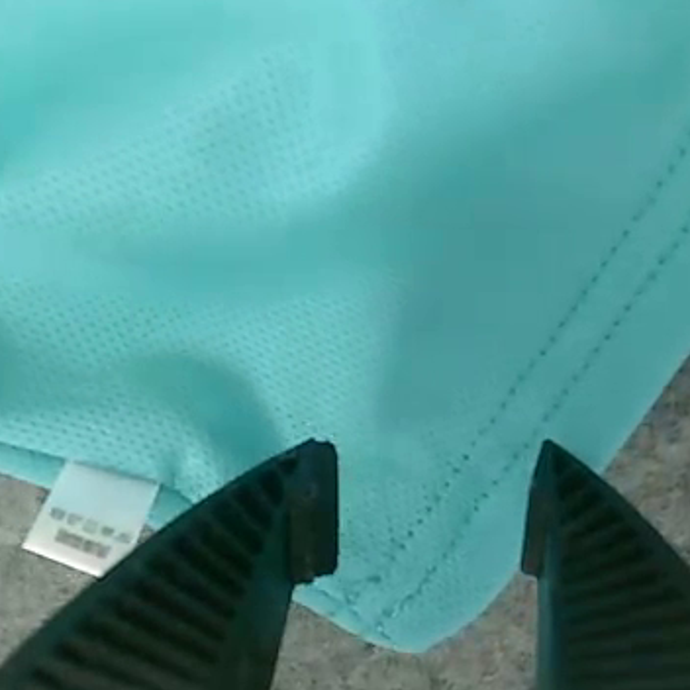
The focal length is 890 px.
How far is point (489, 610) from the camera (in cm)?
16.6
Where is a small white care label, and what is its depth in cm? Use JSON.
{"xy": [91, 518], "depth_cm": 14.7}
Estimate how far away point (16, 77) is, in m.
0.122
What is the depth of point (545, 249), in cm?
13.1
